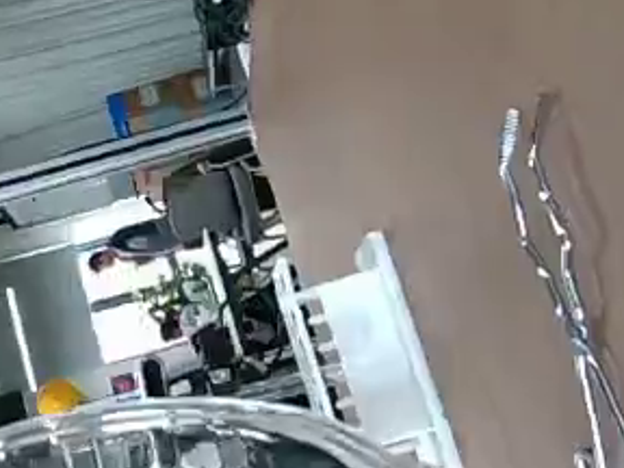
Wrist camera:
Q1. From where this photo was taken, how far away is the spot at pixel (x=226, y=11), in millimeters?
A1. 1093 millimeters

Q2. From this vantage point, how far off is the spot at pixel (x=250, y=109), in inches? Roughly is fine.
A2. 51 inches

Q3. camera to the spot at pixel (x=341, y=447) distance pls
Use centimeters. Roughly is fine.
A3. 12 centimeters

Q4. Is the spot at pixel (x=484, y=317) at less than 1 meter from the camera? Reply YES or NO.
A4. YES

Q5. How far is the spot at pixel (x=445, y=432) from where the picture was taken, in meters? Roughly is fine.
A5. 0.71 meters

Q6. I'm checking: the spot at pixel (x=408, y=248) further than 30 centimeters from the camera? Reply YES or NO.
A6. YES

